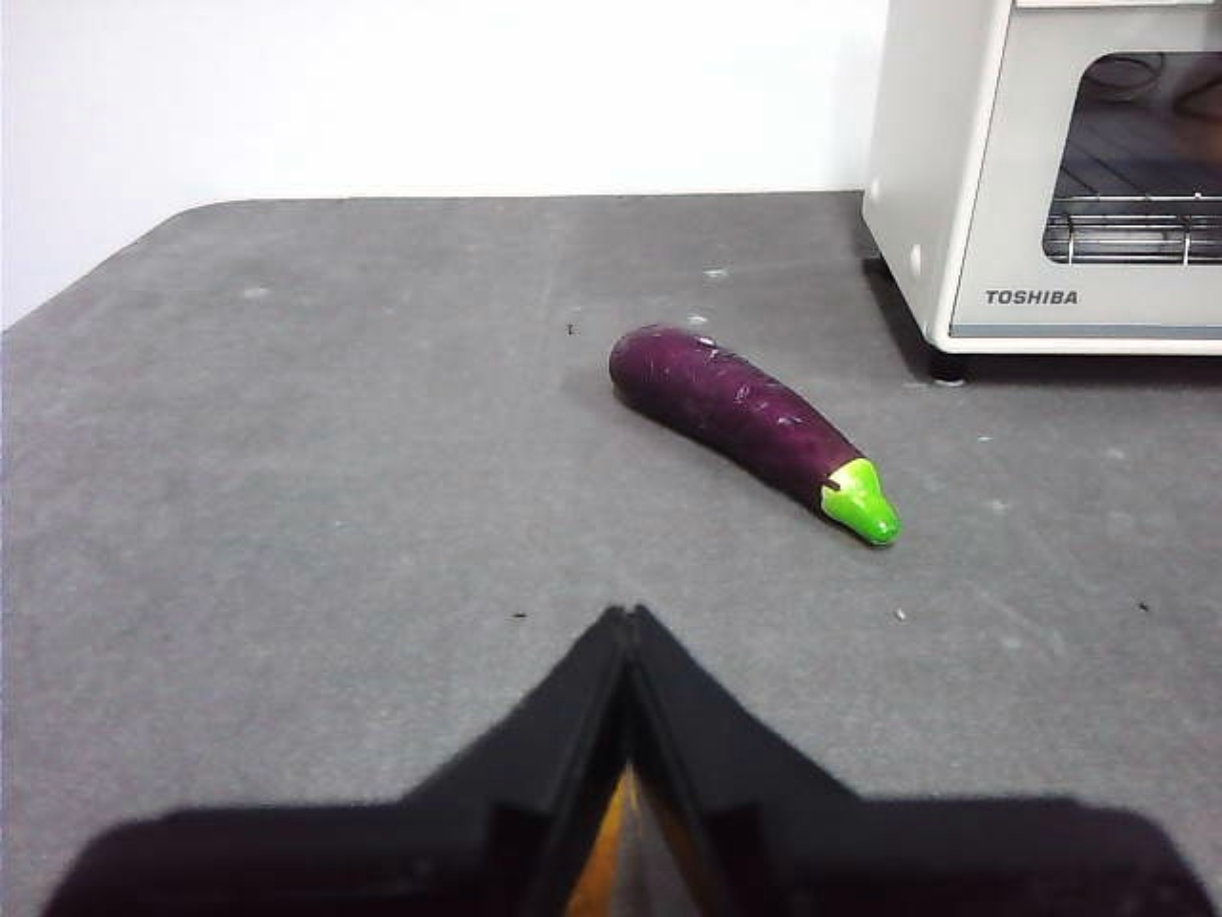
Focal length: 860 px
the eggplant span across (mm) = 38
